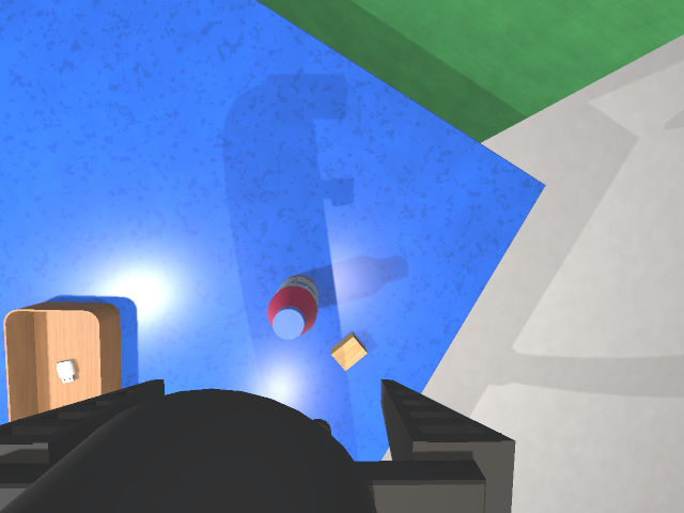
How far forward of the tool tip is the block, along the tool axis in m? approx. 0.321 meters
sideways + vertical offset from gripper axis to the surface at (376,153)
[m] 0.079 meters to the right; 0.159 meters up
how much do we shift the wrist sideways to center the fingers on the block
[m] 0.040 meters to the right
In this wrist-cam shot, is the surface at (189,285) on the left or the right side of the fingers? left
